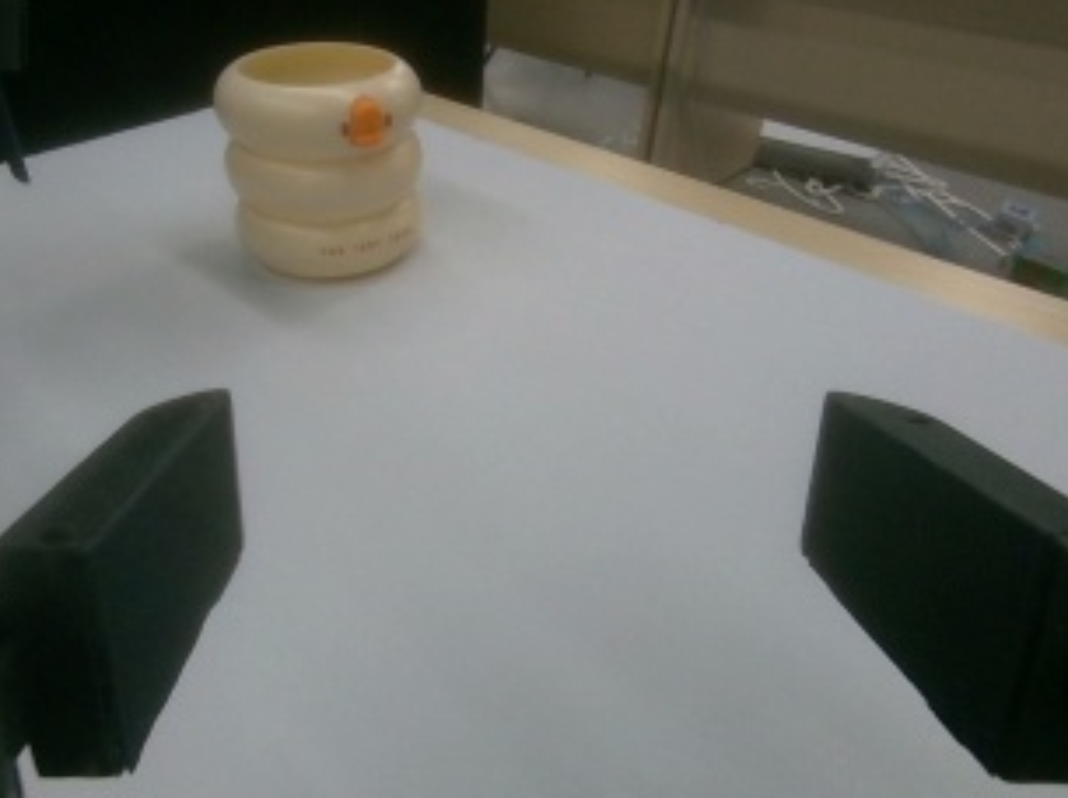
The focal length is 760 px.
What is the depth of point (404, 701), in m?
0.22
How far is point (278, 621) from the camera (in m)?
0.24
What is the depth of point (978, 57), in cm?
132.7
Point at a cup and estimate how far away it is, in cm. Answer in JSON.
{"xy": [313, 99], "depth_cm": 34.5}
